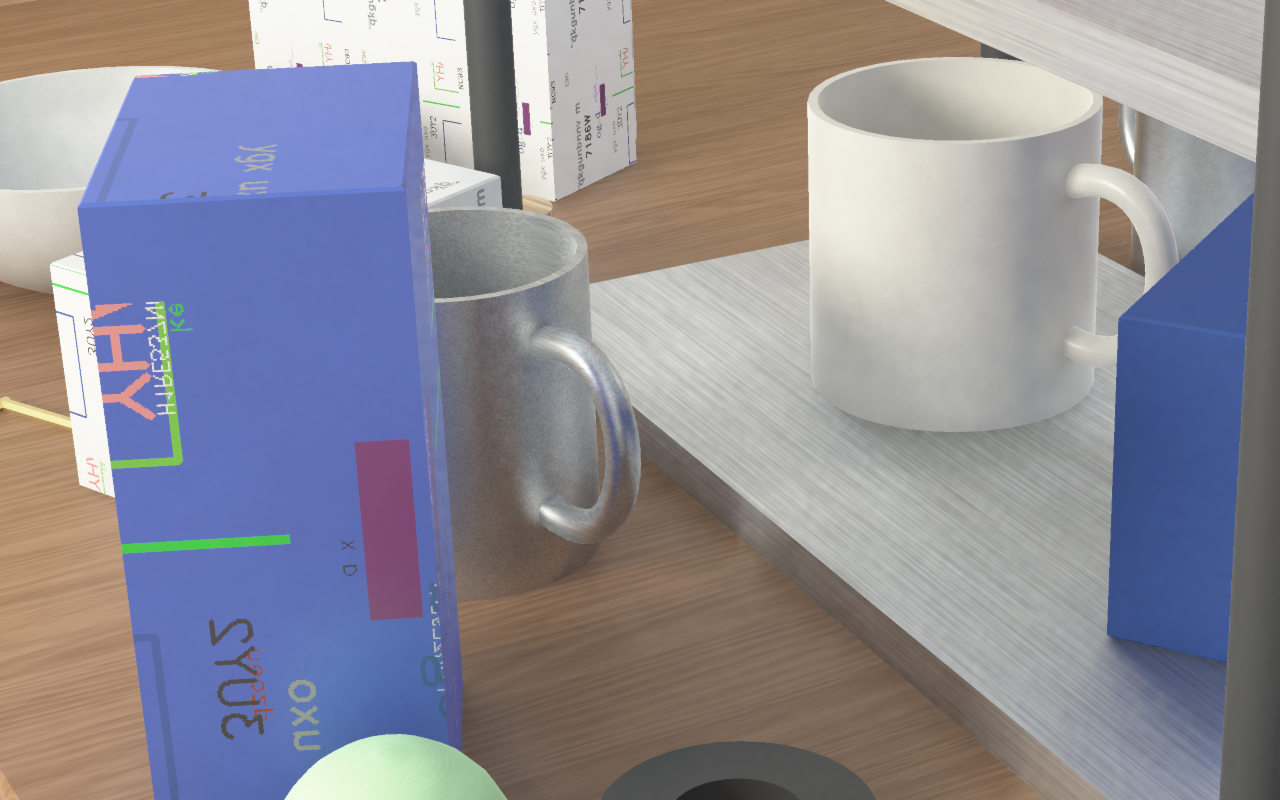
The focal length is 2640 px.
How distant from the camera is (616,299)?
93.6 cm

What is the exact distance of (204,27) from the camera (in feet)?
4.436

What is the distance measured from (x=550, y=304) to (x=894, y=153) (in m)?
0.123

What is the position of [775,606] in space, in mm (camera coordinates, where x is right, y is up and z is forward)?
(39, -59, 752)

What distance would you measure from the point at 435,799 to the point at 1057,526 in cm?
25.7

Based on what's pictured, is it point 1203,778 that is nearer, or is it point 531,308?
point 1203,778

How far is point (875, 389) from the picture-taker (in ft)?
2.708

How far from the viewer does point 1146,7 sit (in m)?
0.575

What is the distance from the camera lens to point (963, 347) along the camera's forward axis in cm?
80.9

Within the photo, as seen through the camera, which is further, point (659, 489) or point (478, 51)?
point (478, 51)

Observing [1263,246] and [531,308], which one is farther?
[531,308]

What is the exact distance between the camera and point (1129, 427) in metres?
0.670

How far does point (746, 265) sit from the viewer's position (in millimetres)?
963

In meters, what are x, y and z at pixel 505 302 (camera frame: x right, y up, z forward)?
(-0.037, 0.027, 0.729)

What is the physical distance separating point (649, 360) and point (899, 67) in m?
0.127

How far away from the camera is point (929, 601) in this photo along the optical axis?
0.719 m

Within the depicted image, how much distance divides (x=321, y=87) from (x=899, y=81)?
28.7 cm

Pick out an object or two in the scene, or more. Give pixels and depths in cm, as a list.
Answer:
- mug (962, 242): 79.6 cm
